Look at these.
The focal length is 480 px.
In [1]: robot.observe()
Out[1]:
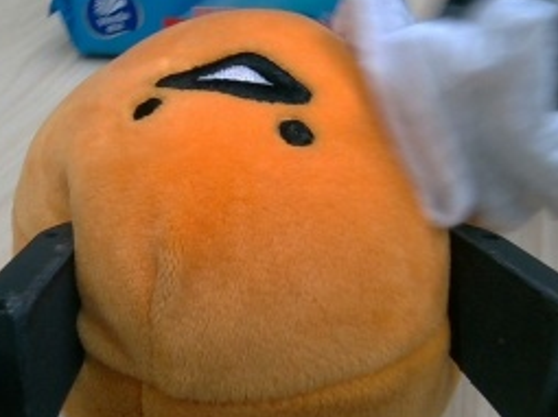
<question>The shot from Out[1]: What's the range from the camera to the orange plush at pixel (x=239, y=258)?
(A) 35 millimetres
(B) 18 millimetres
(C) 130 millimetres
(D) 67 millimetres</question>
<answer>D</answer>
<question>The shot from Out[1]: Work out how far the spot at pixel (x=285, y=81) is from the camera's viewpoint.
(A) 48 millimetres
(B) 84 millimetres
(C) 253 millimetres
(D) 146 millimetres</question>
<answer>B</answer>
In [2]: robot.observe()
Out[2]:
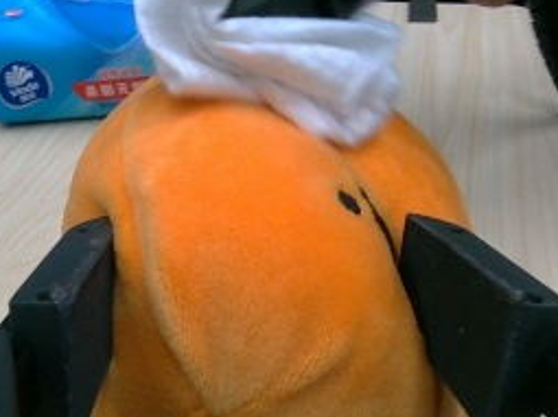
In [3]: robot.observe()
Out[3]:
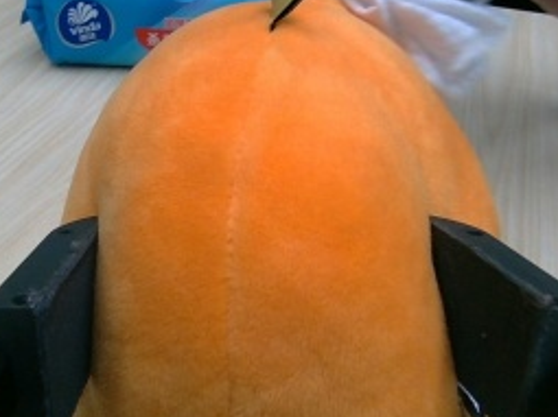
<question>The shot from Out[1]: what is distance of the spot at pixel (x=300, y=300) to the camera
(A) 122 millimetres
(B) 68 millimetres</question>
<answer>B</answer>
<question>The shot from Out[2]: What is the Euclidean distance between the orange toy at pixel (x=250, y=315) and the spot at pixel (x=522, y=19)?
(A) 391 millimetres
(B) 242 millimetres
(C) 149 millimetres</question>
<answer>A</answer>
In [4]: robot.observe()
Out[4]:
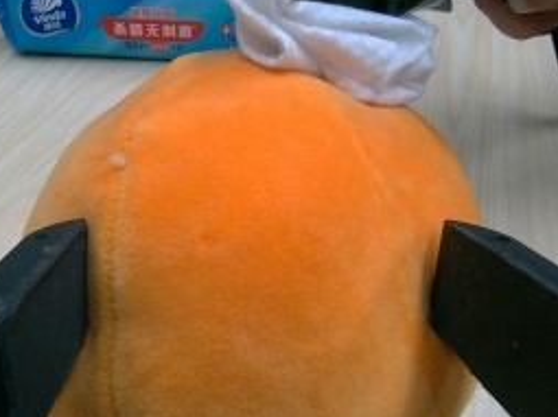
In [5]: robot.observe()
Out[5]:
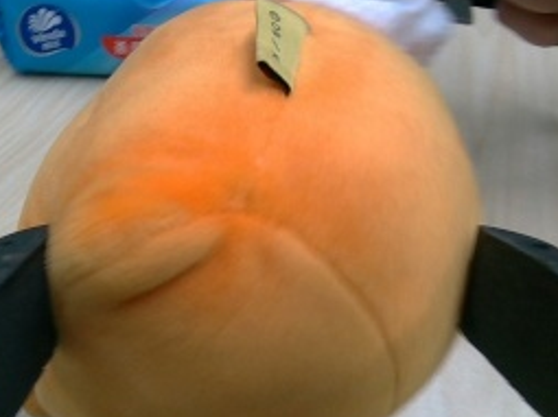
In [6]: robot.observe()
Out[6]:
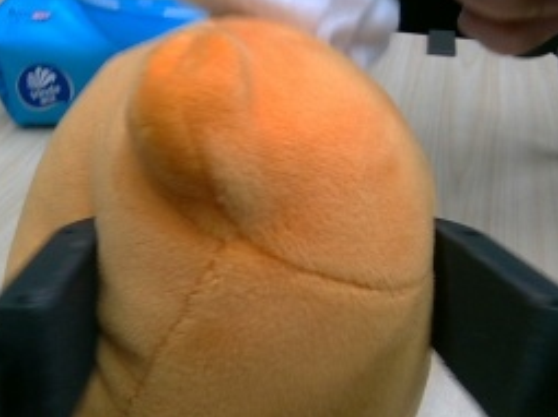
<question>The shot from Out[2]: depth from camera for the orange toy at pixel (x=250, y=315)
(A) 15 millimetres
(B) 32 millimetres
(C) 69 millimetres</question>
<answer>C</answer>
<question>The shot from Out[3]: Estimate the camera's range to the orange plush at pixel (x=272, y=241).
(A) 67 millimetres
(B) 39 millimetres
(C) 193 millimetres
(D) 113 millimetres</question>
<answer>A</answer>
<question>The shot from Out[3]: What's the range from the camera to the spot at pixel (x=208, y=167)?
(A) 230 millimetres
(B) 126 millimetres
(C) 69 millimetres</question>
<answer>C</answer>
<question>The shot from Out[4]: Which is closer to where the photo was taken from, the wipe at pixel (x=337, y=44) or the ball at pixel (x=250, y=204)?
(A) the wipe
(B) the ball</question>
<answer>B</answer>
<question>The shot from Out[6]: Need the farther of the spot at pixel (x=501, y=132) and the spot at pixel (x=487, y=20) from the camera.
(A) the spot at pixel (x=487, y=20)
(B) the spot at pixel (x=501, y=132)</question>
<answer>B</answer>
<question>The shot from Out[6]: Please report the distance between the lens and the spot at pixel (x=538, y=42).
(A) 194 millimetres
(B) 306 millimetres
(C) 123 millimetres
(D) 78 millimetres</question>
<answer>A</answer>
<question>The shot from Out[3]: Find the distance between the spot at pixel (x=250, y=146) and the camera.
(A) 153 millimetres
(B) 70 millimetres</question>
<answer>B</answer>
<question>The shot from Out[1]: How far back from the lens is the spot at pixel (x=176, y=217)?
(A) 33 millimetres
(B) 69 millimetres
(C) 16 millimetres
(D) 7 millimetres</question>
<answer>B</answer>
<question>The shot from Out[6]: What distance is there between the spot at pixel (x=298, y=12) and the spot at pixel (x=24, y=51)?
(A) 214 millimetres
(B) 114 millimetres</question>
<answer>A</answer>
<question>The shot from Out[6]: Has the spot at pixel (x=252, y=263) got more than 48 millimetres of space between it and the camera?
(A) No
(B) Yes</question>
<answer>B</answer>
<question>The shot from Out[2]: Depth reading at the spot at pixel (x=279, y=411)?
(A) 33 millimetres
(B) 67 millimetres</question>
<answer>B</answer>
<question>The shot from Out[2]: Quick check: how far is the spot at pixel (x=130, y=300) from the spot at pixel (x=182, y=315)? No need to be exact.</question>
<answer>12 millimetres</answer>
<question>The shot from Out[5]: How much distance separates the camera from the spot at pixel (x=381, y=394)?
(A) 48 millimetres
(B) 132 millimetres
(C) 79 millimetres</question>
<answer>C</answer>
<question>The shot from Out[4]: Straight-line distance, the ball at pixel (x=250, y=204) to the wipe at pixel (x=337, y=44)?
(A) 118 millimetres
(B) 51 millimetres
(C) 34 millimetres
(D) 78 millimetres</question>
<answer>B</answer>
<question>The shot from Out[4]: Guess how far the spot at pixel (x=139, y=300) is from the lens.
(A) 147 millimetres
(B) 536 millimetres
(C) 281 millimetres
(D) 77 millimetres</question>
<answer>D</answer>
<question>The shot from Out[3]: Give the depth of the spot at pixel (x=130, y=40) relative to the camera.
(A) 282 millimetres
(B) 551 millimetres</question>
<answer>A</answer>
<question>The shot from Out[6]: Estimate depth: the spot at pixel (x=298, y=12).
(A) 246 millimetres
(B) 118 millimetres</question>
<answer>B</answer>
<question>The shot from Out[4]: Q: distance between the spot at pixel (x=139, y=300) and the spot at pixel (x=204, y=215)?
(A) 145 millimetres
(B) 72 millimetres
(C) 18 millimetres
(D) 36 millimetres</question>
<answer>C</answer>
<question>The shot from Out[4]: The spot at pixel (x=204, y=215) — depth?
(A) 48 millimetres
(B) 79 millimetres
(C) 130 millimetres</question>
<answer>B</answer>
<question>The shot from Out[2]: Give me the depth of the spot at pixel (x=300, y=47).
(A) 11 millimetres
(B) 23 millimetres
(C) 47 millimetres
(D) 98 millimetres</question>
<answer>D</answer>
